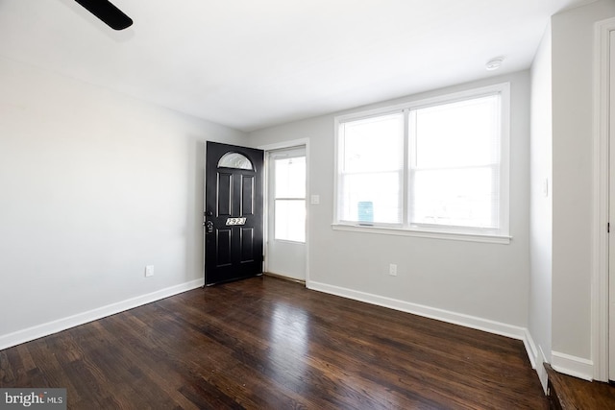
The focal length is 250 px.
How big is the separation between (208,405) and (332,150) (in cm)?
292

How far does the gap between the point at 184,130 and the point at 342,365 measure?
11.2ft

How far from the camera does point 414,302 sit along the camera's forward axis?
2812 mm

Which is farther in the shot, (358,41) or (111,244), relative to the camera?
(111,244)

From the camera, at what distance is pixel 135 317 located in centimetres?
271

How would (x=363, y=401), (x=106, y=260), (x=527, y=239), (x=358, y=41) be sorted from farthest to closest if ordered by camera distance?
(x=106, y=260) > (x=527, y=239) > (x=358, y=41) > (x=363, y=401)

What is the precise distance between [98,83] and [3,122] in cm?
85

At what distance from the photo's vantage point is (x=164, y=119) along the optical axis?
3266mm

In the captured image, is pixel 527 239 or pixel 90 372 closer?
pixel 90 372

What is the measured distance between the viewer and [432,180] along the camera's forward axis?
8.96 ft

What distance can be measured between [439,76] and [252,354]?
303 cm

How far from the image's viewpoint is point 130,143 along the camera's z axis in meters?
2.95

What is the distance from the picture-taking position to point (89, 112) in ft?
8.59

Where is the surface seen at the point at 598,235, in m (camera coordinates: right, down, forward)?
(1.73, 0.18, 1.49)

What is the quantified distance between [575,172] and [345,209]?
219cm

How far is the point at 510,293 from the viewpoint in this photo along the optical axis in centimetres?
232

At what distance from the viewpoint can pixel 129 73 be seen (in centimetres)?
240

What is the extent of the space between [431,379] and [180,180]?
3.51m

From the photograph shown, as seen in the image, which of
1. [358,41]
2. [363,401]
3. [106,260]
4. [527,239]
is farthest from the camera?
[106,260]

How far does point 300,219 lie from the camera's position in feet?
13.1

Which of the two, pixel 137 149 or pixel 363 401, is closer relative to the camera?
pixel 363 401

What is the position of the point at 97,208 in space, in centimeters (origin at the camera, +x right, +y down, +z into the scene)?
(-225, 4, 269)

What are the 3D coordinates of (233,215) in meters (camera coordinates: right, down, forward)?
(-1.15, 0.16, 3.86)
